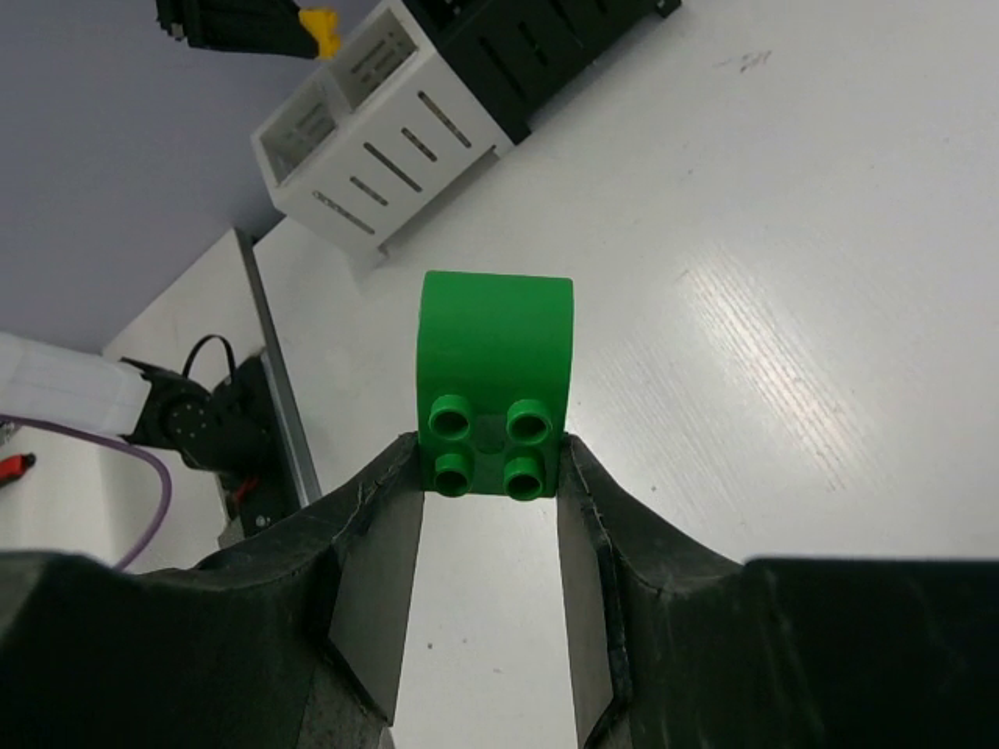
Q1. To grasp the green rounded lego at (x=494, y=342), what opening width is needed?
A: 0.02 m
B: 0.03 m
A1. B

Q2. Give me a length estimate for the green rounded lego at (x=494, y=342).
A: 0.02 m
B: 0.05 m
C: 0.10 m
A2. B

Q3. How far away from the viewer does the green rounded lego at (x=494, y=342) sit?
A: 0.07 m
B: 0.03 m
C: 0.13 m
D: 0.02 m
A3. C

